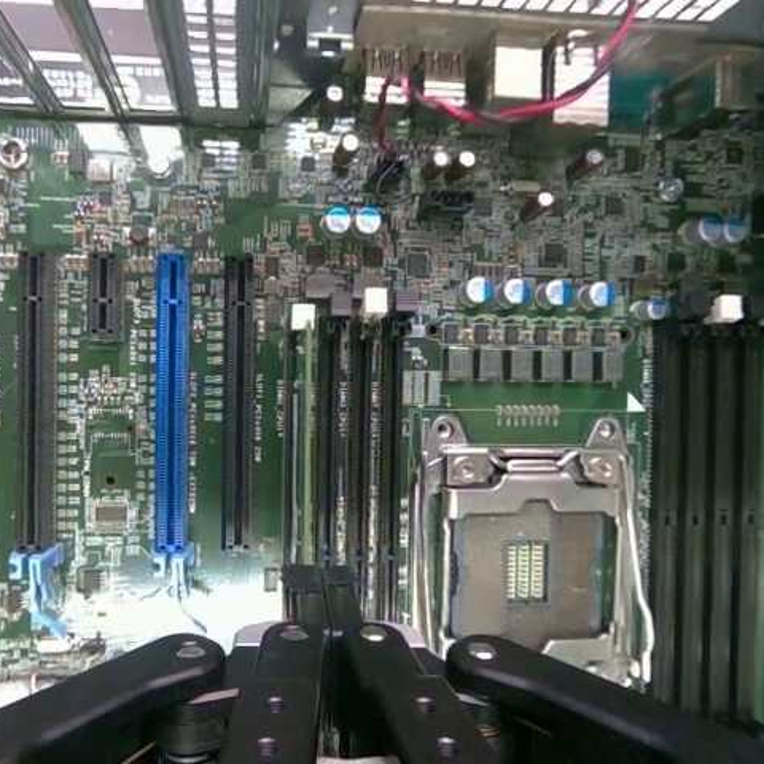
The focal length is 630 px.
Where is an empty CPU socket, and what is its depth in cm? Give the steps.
Position in the image: (527, 557)
Edge pixels: (440, 534), (626, 534)
Apparent span = 626 - 440 = 186 px
Actual span ~ 6.2 cm
Distance from the camera = focal length * actual span / apparent span = 630 * 6.2 / 186 = 21.0 cm
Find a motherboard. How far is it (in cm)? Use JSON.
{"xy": [185, 398], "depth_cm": 19.6}
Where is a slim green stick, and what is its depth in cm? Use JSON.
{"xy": [306, 428], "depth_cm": 20.0}
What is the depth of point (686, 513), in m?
0.210
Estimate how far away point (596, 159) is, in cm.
19.8
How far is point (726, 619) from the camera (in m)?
0.213
